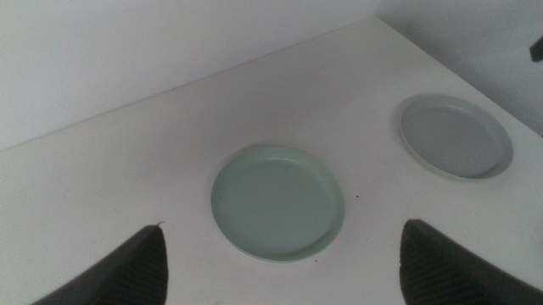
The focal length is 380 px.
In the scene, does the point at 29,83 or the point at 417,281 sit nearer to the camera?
the point at 417,281

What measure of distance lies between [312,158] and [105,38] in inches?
13.50

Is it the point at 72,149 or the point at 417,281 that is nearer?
the point at 417,281

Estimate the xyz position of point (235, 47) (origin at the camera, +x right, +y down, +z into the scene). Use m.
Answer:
(-0.073, -0.196, 0.701)

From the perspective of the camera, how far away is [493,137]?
2.130ft

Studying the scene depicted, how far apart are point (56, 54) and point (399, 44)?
628mm

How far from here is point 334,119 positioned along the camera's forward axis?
25.87 inches

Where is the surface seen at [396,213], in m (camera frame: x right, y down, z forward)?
(0.172, 0.085, 0.547)

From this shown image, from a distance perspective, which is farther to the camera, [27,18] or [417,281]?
[27,18]

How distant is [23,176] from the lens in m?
0.552

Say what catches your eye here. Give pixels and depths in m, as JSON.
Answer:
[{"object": "light grey bowl", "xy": [456, 136], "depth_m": 0.644}, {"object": "pale mint green bowl", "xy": [277, 202], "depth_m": 0.540}]

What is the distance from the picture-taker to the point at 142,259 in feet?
0.323

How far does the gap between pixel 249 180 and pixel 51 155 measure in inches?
11.77

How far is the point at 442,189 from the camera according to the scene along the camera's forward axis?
0.578 metres

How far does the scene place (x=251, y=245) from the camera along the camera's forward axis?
0.496 meters

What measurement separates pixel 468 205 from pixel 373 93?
0.255m

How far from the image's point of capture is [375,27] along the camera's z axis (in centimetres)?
83.7

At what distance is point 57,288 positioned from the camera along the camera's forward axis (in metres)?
0.457
